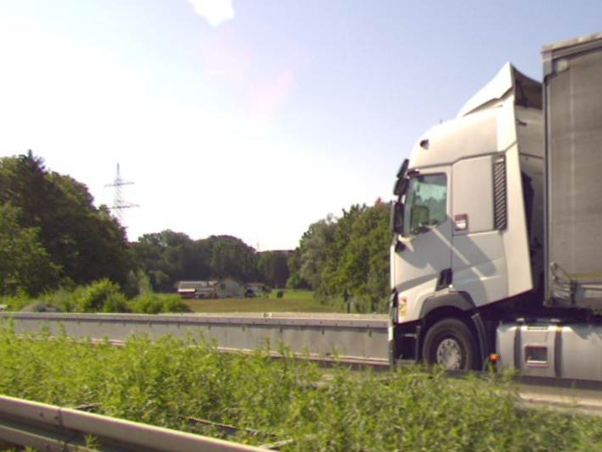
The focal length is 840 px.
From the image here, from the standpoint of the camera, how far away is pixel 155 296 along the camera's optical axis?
138 ft

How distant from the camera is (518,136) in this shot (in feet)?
32.1

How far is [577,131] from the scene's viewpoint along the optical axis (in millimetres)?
9064

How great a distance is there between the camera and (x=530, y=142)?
9.62 m

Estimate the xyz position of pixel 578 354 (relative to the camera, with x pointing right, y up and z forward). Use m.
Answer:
(3.01, -1.34, 8.75)

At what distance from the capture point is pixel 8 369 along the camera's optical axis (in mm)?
7506

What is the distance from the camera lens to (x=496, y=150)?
10043 mm

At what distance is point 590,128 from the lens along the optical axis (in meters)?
8.95

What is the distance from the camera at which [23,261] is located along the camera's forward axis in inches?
2628

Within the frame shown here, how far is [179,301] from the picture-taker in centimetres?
3991

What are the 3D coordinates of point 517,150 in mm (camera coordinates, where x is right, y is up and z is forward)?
(2554, 887, 9739)
